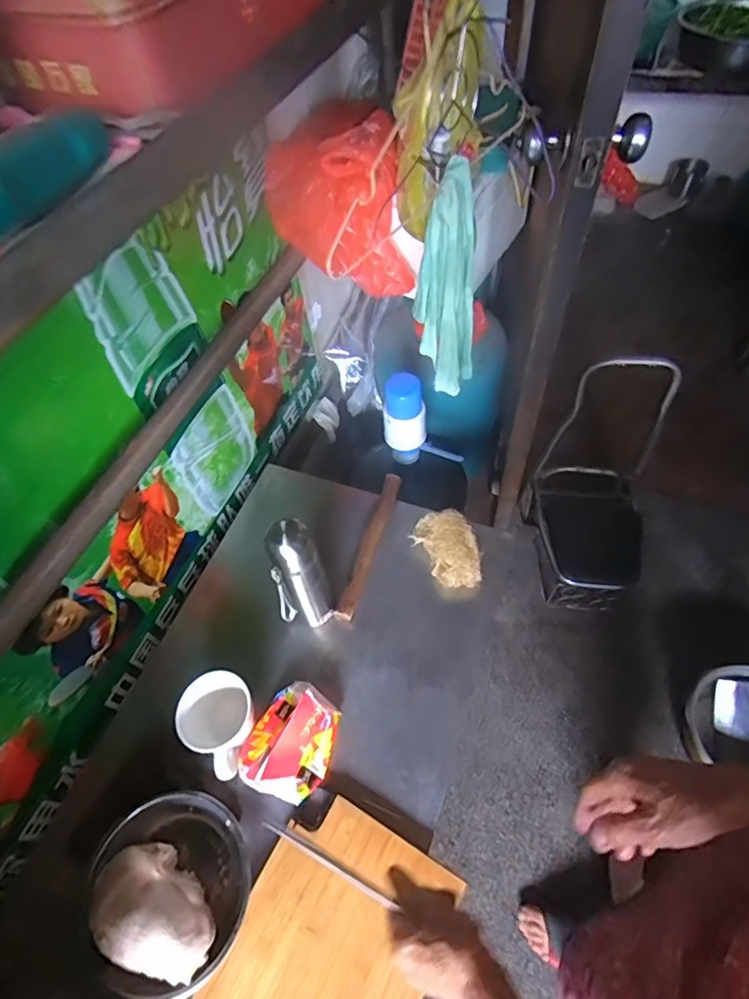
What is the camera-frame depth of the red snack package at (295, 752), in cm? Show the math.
Edge pixels: (316, 689), (253, 790)
Physical size parallel to the image plane ~ 16.4 cm
Apparent size = sqrt((316 - 253)**2 + (790 - 689)**2) = 119 px
Focal length ~ 510 px
Depth = focal length * physical size / apparent size = 510 * 16.4 / 119 = 70.3 cm
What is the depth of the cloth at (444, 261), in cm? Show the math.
Edge pixels: (454, 155), (451, 396)
Physical size parallel to the image plane ~ 33.3 cm
Apparent size = sqrt((454 - 451)**2 + (396 - 155)**2) = 241 px
Depth = focal length * physical size / apparent size = 510 * 33.3 / 241 = 70.5 cm
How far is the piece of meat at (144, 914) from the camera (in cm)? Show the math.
Edge pixels: (151, 842), (151, 979)
Physical size parallel to the image plane ~ 16.1 cm
Apparent size = 979 - 842 = 137 px
Depth = focal length * physical size / apparent size = 510 * 16.1 / 137 = 59.9 cm
